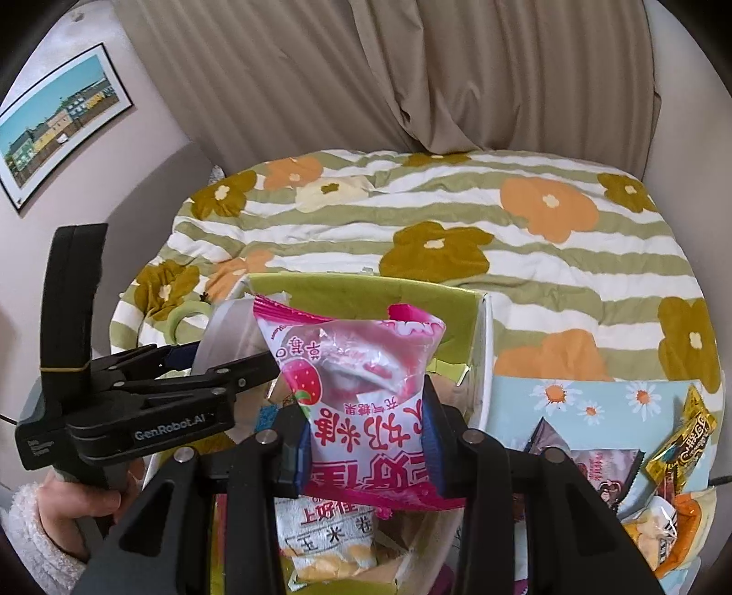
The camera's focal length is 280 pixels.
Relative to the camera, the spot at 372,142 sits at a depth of 102.5 centimeters.
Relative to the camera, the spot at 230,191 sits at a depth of 94.3 centimeters.
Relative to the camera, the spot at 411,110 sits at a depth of 80.0 centimeters.
